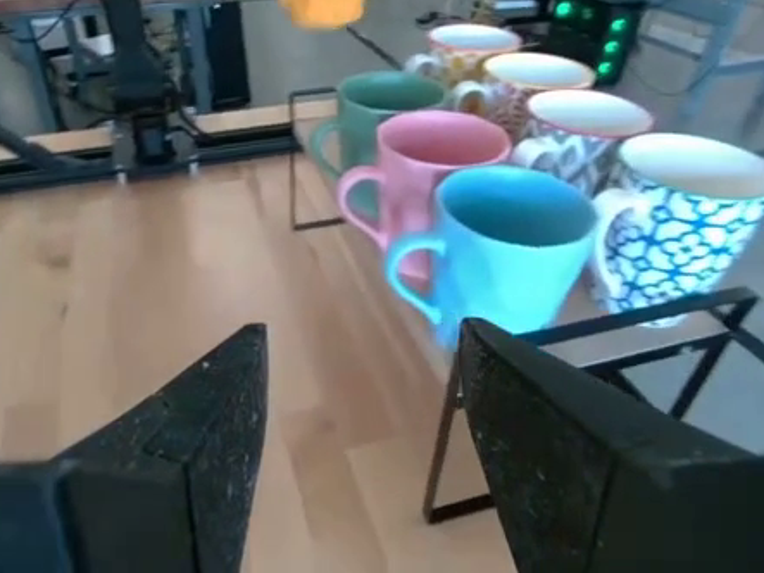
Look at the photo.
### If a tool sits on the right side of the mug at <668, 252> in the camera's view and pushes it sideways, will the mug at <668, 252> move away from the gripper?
no

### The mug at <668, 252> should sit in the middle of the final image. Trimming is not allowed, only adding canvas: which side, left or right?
right

